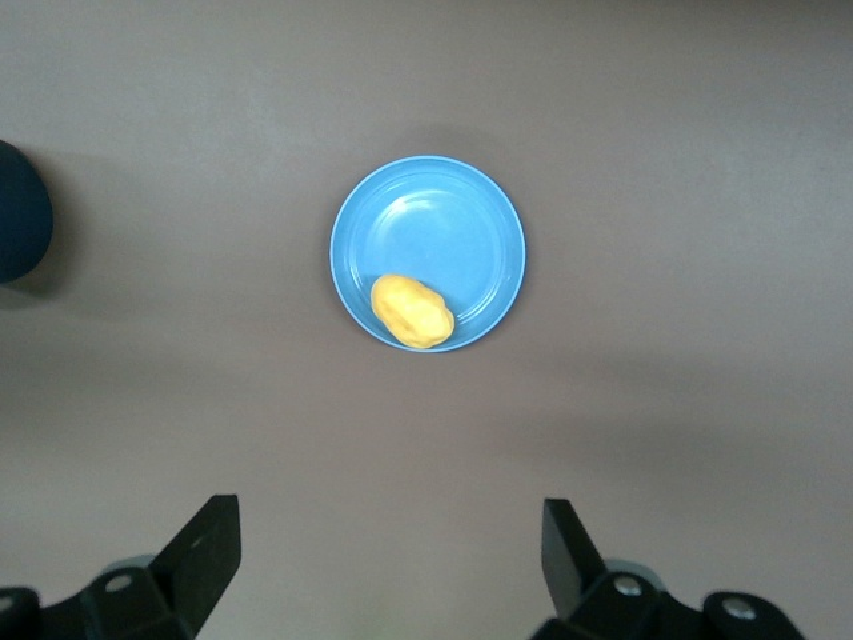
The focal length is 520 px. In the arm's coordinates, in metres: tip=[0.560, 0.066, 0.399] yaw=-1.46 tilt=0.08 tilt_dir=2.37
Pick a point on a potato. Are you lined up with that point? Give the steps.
Potato: pixel (416, 314)
Going straight down, the gripper lands at: (436, 324)
Offset right in the picture ≈ -0.020 m
Offset up in the picture ≈ 0.010 m
Picture right, in the arm's axes = (cos(yaw), sin(yaw)) = (cos(-1.46), sin(-1.46)) = (0.111, -0.994)
Picture up, in the arm's axes = (-sin(yaw), cos(yaw)) = (0.994, 0.111)
Move = offset right · picture right + offset up · picture up = -0.020 · (0.111, -0.994) + 0.010 · (0.994, 0.111) = (0.008, 0.021) m
Target = tip + move = (0.560, 0.066) + (0.008, 0.021) = (0.568, 0.087) m
Length of the move = √(0.008² + 0.021²) = 0.022 m
Lined up (within 0.02 m)? 0.022 ≥ 0.02, so no
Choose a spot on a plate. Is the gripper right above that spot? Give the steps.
Plate: pixel (428, 219)
Going straight down, the gripper lands at: (436, 324)
Offset right in the picture ≈ -0.010 m
Offset up in the picture ≈ 0.102 m
Picture right, in the arm's axes = (cos(yaw), sin(yaw)) = (cos(-1.46), sin(-1.46)) = (0.111, -0.994)
Picture up, in the arm's axes = (-sin(yaw), cos(yaw)) = (0.994, 0.111)
Move = offset right · picture right + offset up · picture up = -0.010 · (0.111, -0.994) + 0.102 · (0.994, 0.111) = (0.100, 0.021) m
Target = tip + move = (0.560, 0.066) + (0.100, 0.021) = (0.660, 0.087) m
Length of the move = √(0.100² + 0.021²) = 0.102 m
Lined up (within 0.02 m)? 0.102 ≥ 0.02, so no
